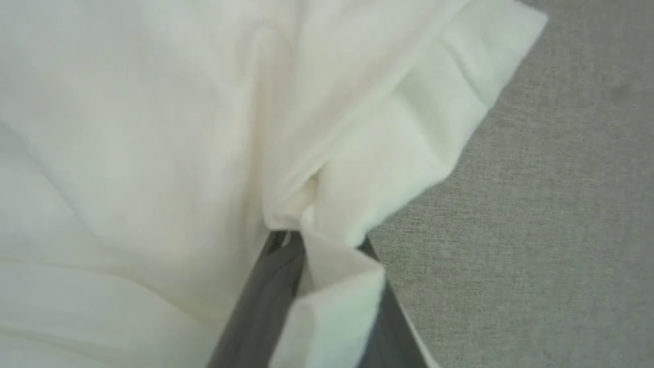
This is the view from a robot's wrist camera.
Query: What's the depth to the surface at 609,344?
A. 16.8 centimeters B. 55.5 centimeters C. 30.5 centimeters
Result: A.
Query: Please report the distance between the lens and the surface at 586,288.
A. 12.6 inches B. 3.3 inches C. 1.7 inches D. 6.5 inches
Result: D.
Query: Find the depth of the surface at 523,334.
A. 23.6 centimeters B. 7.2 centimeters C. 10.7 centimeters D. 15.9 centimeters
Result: D.
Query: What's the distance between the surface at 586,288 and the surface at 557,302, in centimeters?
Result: 1.8 centimeters
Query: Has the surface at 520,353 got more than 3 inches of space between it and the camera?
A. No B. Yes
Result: B.
